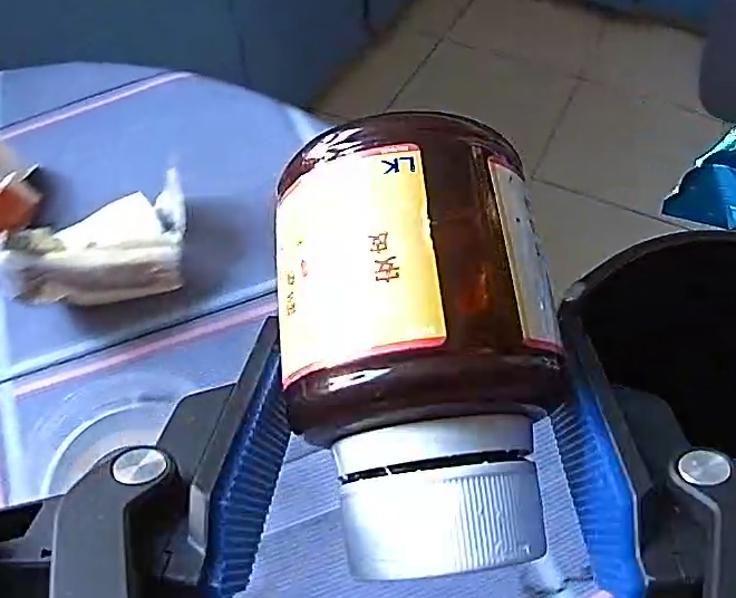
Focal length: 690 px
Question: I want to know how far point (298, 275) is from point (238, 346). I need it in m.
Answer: Around 0.163 m, point to point.

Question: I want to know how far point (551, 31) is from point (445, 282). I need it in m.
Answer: Around 1.397 m, point to point.

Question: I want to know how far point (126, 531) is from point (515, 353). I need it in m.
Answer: Around 0.053 m, point to point.

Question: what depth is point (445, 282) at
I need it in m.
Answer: It's about 0.090 m away.

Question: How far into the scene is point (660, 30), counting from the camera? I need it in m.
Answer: That's 1.305 m.

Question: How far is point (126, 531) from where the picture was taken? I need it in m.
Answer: That's 0.072 m.

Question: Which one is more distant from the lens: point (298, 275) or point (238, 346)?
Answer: point (238, 346)

